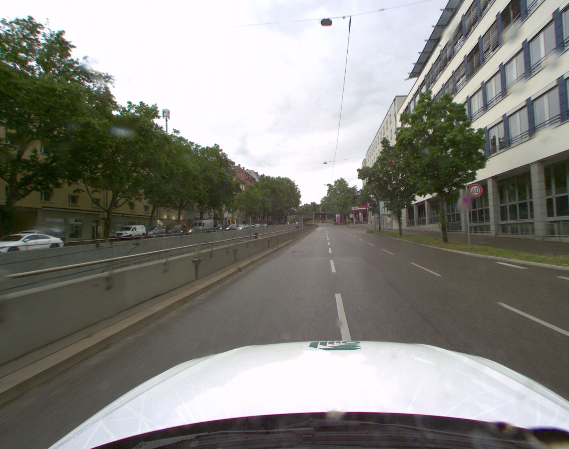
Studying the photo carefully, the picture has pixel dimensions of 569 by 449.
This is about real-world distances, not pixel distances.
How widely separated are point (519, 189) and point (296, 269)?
20.3 meters

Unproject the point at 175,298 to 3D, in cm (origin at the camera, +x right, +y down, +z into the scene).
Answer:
(-205, 142, 645)

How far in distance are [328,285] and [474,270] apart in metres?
4.84

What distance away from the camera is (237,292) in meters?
7.28

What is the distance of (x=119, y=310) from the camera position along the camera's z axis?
557 centimetres

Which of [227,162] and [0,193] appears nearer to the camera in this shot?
[0,193]

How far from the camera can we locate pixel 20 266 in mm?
14246

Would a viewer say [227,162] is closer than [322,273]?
No

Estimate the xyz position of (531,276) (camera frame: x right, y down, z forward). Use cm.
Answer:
(667, 140, 749)

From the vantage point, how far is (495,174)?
20526 millimetres

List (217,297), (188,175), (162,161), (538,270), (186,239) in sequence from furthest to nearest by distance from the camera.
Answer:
(188,175), (162,161), (186,239), (538,270), (217,297)

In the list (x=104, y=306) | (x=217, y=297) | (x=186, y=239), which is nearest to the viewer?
(x=104, y=306)

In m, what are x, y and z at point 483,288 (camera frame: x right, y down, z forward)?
(4.46, 1.44, 6.39)

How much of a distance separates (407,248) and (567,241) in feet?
26.8

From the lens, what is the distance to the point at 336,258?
43.6 feet

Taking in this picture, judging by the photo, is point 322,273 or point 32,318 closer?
point 32,318

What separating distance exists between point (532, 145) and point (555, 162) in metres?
2.02

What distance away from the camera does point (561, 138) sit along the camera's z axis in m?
14.2

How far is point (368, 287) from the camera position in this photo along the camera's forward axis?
7.19 metres

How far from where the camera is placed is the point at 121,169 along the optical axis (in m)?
39.6

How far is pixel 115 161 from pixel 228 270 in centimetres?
3478

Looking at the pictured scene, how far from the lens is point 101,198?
51.2 metres

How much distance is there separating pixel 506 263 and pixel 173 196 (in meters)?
47.6
